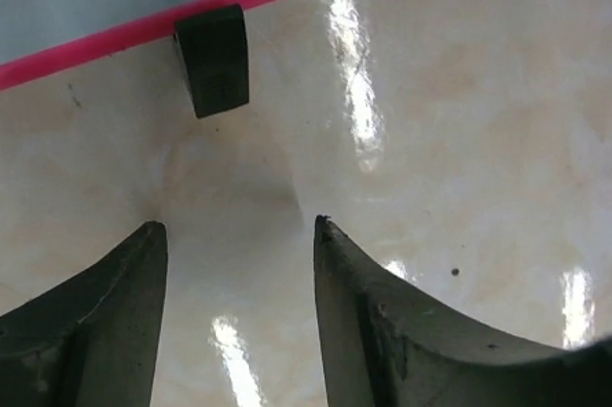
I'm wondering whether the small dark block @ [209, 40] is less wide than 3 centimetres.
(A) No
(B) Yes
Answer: (B) Yes
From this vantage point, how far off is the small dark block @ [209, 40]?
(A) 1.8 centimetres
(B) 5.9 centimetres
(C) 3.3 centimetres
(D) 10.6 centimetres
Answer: (D) 10.6 centimetres
